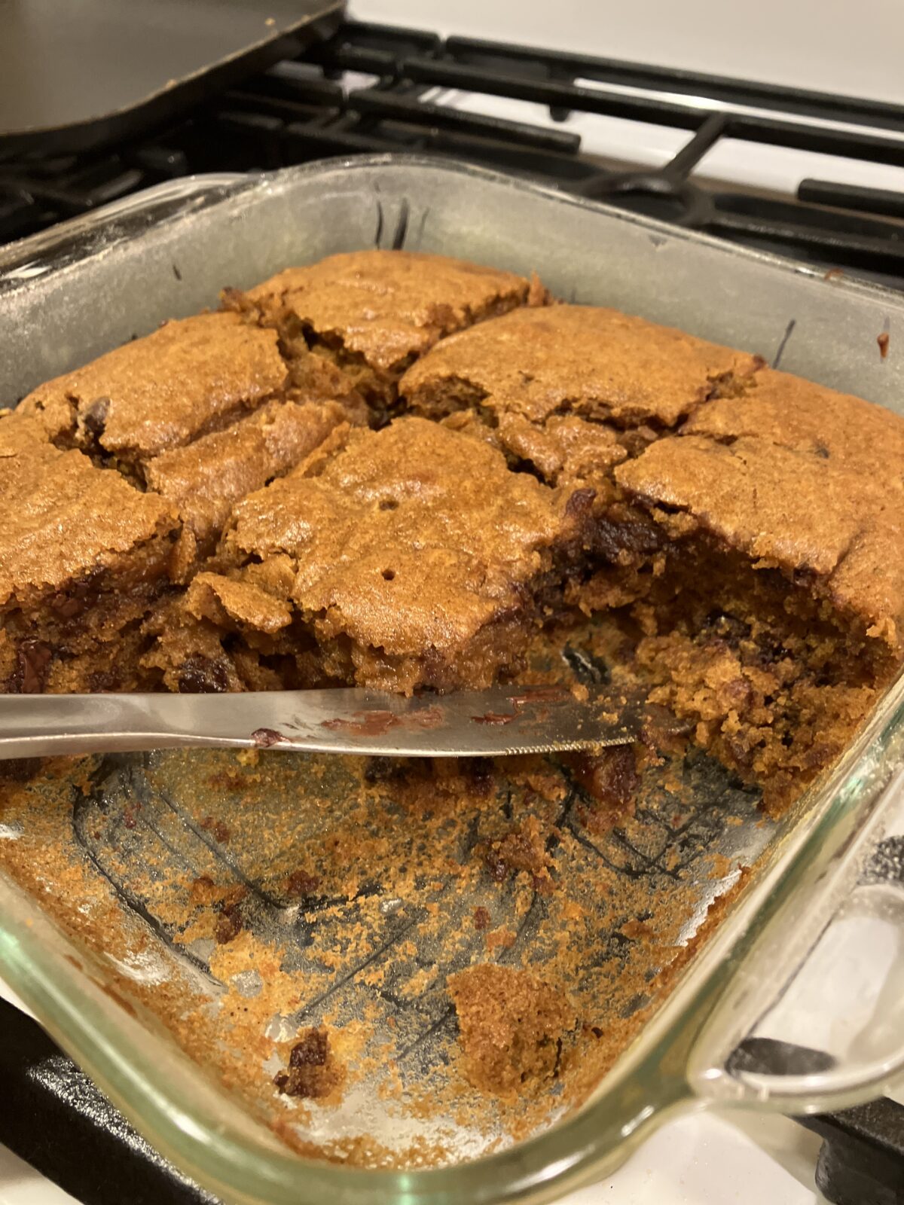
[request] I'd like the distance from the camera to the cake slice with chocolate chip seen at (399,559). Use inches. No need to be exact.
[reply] Estimated at 10 inches.
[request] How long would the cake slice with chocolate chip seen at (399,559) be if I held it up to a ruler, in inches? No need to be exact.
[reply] Estimated 3 inches.
